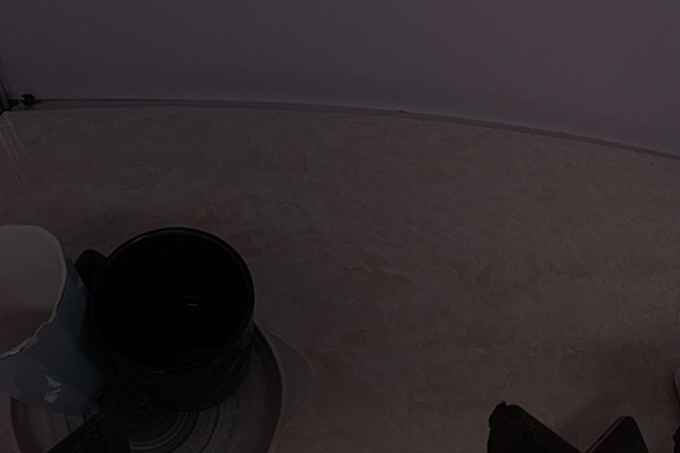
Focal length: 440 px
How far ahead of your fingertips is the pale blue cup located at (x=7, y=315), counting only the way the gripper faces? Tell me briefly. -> 11.1 centimetres along the approach axis.
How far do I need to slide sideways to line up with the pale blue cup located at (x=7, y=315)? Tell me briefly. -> 17.6 centimetres left, approximately.
